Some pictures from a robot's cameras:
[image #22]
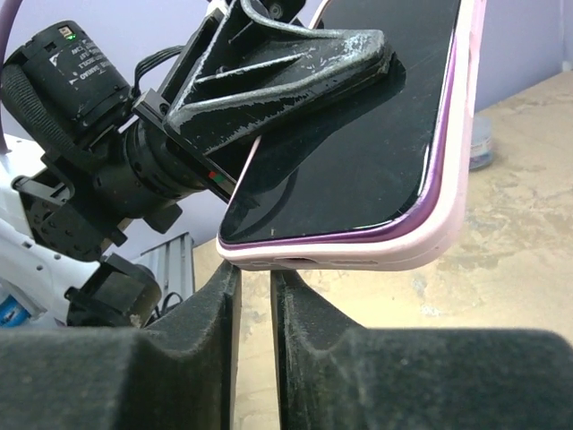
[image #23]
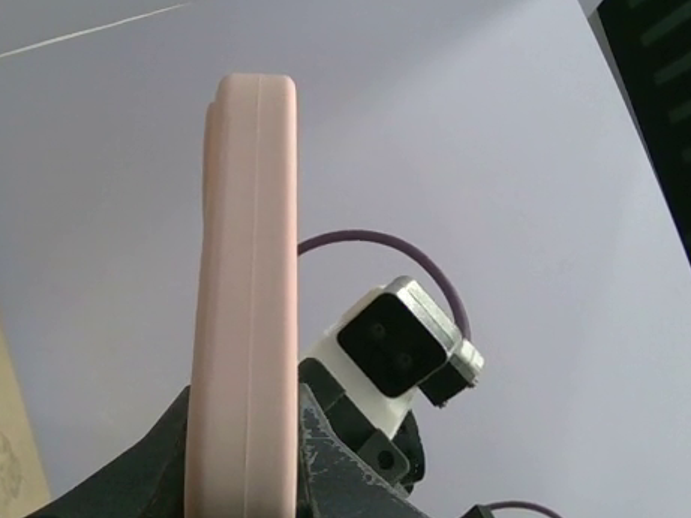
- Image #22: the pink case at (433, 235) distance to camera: 80 millimetres.
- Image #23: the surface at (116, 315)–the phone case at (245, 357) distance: 805 millimetres.
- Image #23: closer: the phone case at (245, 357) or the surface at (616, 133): The phone case at (245, 357).
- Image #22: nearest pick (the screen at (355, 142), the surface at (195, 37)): The screen at (355, 142).
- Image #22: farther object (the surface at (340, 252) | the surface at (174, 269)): The surface at (174, 269).
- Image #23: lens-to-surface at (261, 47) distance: 918 millimetres.
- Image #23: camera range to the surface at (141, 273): 836 millimetres.
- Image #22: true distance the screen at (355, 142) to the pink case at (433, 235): 36 millimetres.
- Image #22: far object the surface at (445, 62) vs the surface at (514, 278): The surface at (514, 278).
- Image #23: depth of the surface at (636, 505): 891 millimetres.
